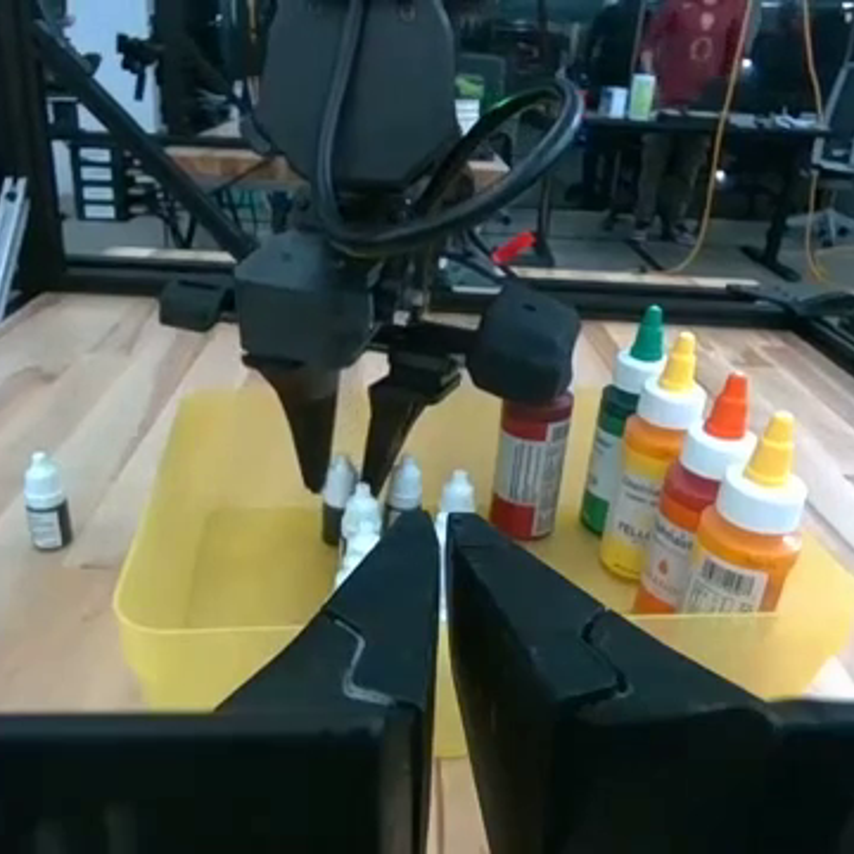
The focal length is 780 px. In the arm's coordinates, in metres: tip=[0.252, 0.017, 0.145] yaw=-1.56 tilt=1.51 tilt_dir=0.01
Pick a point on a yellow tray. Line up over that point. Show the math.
Yellow tray: pixel (224, 589)
Where the gripper would land: below the image
Offset right in the image ≈ -0.082 m
Offset up in the image ≈ 0.200 m
Image right, in the arm's axes = (cos(yaw), sin(yaw)) = (cos(-1.56), sin(-1.56)) = (0.011, -1.000)
Image up, in the arm's axes = (-sin(yaw), cos(yaw)) = (1.000, 0.011)
Move = offset right × image right + offset up × image up = -0.082 × (0.011, -1.000) + 0.200 × (1.000, 0.011) = (0.199, 0.084) m
Target = tip + move = (0.252, 0.017) + (0.199, 0.084) = (0.451, 0.101) m
Distance to move = √(0.199² + 0.084²) = 0.216 m
Lined up before moving (within 0.02 m)? 0.216 ≥ 0.02, so no
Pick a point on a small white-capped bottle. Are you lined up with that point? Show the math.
Small white-capped bottle: pixel (48, 523)
Where the gripper would land: below the image
Offset right in the image ≈ -0.170 m
Offset up in the image ≈ 0.225 m
Image right, in the arm's axes = (cos(yaw), sin(yaw)) = (cos(-1.56), sin(-1.56)) = (0.011, -1.000)
Image up, in the arm's axes = (-sin(yaw), cos(yaw)) = (1.000, 0.011)
Move = offset right × image right + offset up × image up = -0.170 × (0.011, -1.000) + 0.225 × (1.000, 0.011) = (0.223, 0.172) m
Target = tip + move = (0.252, 0.017) + (0.223, 0.172) = (0.475, 0.189) m
Distance to move = √(0.223² + 0.172²) = 0.282 m
Lined up (within 0.02 m)? 0.282 ≥ 0.02, so no
